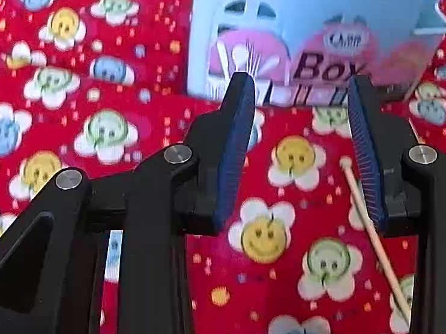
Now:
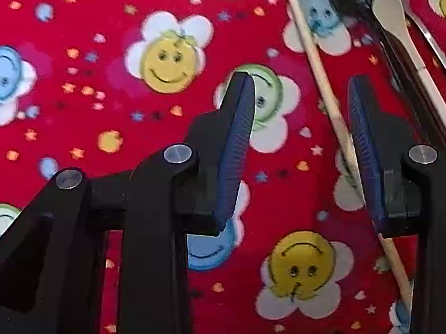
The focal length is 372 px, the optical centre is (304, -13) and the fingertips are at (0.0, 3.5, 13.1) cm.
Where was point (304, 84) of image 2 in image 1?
[365, 251]
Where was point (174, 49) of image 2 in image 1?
[267, 229]
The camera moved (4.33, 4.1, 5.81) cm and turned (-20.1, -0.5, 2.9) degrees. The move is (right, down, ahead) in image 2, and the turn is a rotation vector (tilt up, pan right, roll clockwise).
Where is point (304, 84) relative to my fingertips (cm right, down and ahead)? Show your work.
Match in image 1: (365, 251)
Lens distortion: too large to triangulate
Depth ≈ 15.9 cm
Right of the camera = (x - centre x) · depth / focal length = (304 - 304) · 15.9 / 372 = 0.0 cm
Down from the camera = (y - centre y) · depth / focal length = (84 - (-13)) · 15.9 / 372 = 4.1 cm
From the fingertips = (right, down, depth) - fingertips = (0.0, 4.1, 15.9) - (0.0, 3.5, 13.1) = (0.0, 0.6, 2.8) cm
Between the fingers? no
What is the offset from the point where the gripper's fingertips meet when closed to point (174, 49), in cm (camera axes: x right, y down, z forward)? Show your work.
Match in image 1: (267, 229)
Lens distortion: large, but it has little effect on this depth
Corrected for the turn = (267, 229) rotated by (20.1, 0.5, -2.9) degrees = (283, 74)
Disparity in x = 283 - 174 = 109 px
Pixels from centre = 283 - 304 = -21 px
Depth = (focal length · move right - pixels from centre · move ahead) / disparity = (372 · 4.33 - (-21) · 5.81) / 109 = (1610.76 - (-122.01)) / 109 = 1732.77 / 109 = 15.9 cm
Right of the camera ≈ -5.9 cm
Down from the camera ≈ 2.8 cm
From the fingertips = (right, down, depth) - fingertips = (-5.9, 2.8, 15.9) - (0.0, 3.5, 13.1) = (-5.9, -0.7, 2.8) cm
Between the fingers? no
